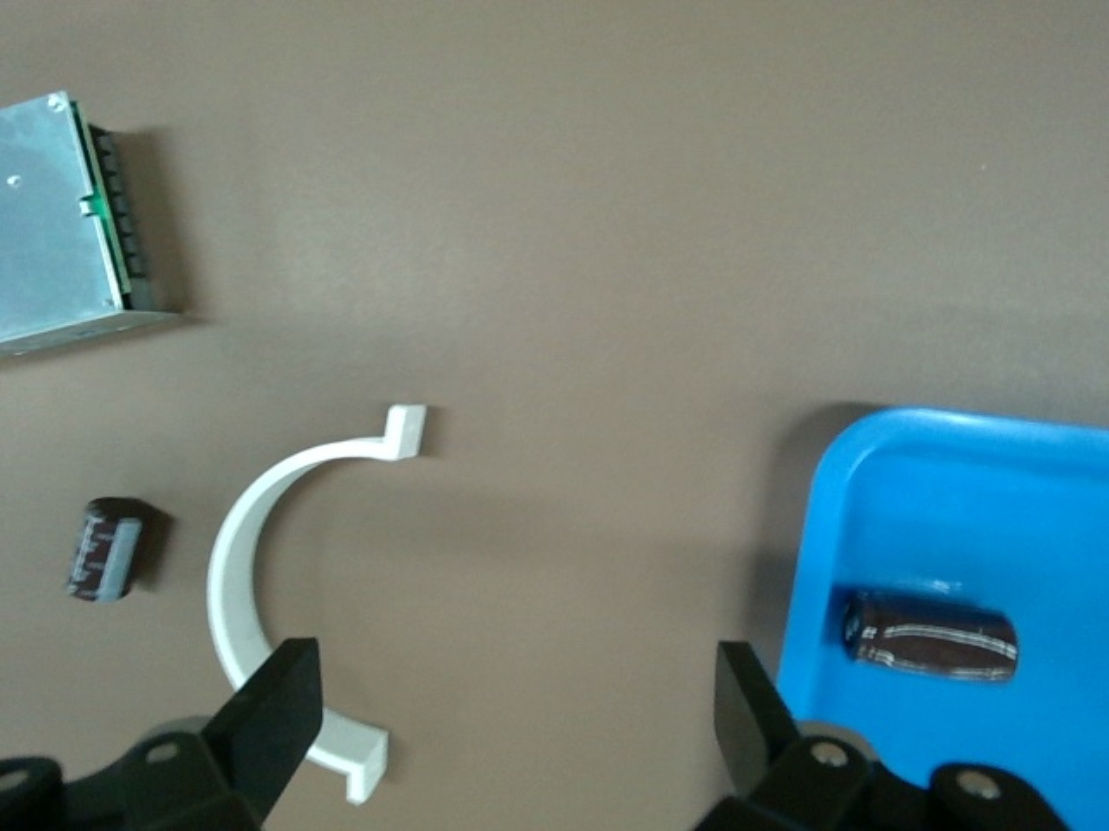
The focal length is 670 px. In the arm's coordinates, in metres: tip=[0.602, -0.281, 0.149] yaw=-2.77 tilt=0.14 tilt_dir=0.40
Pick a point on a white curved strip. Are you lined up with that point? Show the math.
White curved strip: at (352, 748)
Going straight down, the gripper lands at: (585, 524)
Error right in the image ≈ -0.117 m
Error up in the image ≈ -0.113 m
Image right, in the arm's axes = (cos(yaw), sin(yaw)) = (cos(-2.77), sin(-2.77)) = (-0.932, -0.363)
Image up, in the arm's axes = (-sin(yaw), cos(yaw)) = (0.363, -0.932)
Move = error right × image right + error up × image up = -0.117 × (-0.932, -0.363) + (-0.113) × (0.363, -0.932) = (0.068, 0.148) m
Target = tip + move = (0.602, -0.281) + (0.068, 0.148) = (0.670, -0.133) m
Distance to move = √(0.068² + 0.148²) = 0.163 m
Lined up (within 0.02 m)? 0.163 ≥ 0.02, so no
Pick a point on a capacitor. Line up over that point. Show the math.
Capacitor: at (122, 532)
Going straight down, the gripper lands at: (585, 524)
Error right in the image ≈ -0.228 m
Error up in the image ≈ -0.004 m
Image right, in the arm's axes = (cos(yaw), sin(yaw)) = (cos(-2.77), sin(-2.77)) = (-0.932, -0.363)
Image up, in the arm's axes = (-sin(yaw), cos(yaw)) = (0.363, -0.932)
Move = error right × image right + error up × image up = -0.228 × (-0.932, -0.363) + (-0.004) × (0.363, -0.932) = (0.211, 0.086) m
Target = tip + move = (0.602, -0.281) + (0.211, 0.086) = (0.813, -0.195) m
Distance to move = √(0.211² + 0.086²) = 0.228 m
Already lined up (within 0.02 m)? 0.228 ≥ 0.02, so no
